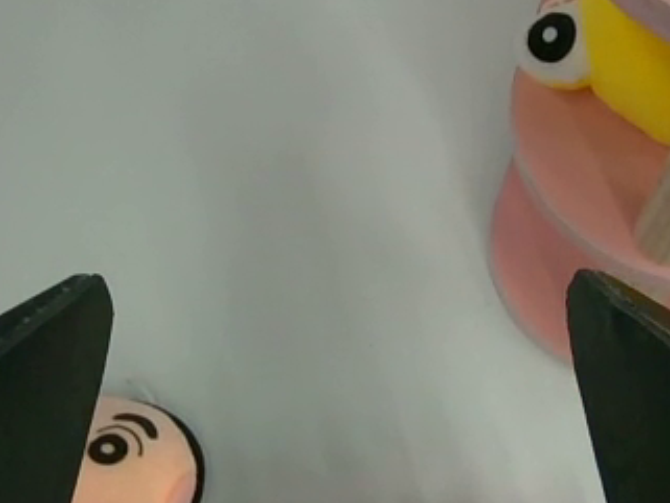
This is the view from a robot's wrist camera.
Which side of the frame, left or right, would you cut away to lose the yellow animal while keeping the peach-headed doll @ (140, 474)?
Right
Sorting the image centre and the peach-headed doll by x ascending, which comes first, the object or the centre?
The object
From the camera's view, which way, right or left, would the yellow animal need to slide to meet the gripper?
Left
